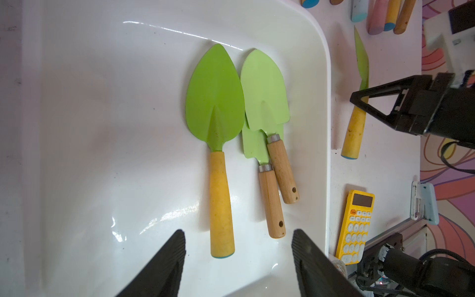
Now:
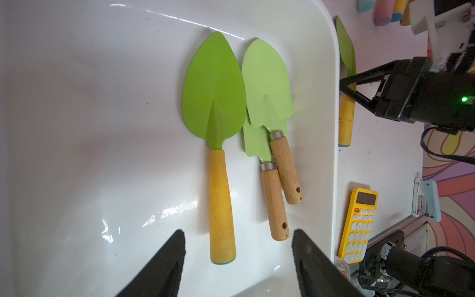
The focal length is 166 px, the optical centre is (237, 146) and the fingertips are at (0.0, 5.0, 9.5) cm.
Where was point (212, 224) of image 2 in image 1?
[212, 220]
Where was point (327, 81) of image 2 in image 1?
[320, 88]
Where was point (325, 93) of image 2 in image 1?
[318, 99]
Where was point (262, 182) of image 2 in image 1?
[260, 183]
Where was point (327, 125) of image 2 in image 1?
[320, 129]
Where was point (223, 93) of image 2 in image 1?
[223, 100]
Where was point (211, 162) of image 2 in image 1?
[211, 163]
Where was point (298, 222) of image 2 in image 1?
[295, 222]
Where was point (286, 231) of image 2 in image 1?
[282, 229]
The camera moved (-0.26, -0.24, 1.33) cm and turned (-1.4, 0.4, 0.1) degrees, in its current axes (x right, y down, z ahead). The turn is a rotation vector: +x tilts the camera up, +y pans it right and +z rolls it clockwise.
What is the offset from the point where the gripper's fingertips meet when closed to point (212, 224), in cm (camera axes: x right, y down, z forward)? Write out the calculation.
Match in image 1: (212, 220)
Lens distortion: small
Corrected for the turn = (212, 220) rotated by (1.4, -0.4, -0.1) degrees = (211, 215)
Disparity in y = 215 − 224 = -9 px, too small to triangulate
Depth ≈ 16.0 cm
Right of the camera ≈ -2.5 cm
Down from the camera ≈ 7.0 cm
Offset = (right, down, depth) − fingertips = (-2.5, 7.0, 16.0) − (0.0, 5.0, 9.5) = (-2.5, 2.0, 6.5) cm
Would the fingertips close on that exact spot? no
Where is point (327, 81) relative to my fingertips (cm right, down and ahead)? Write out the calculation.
Match in image 1: (320, 88)
Lens distortion: small
Corrected for the turn = (320, 88) rotated by (1.4, -0.4, -0.1) degrees = (319, 83)
Disparity in x = 319 − 327 = -8 px, too small to triangulate
Depth ≈ 18.5 cm
Right of the camera ≈ 10.0 cm
Down from the camera ≈ -6.8 cm
Offset = (right, down, depth) − fingertips = (10.0, -6.8, 18.5) − (0.0, 5.0, 9.5) = (10.0, -11.8, 9.0) cm
Would the fingertips close on that exact spot? no
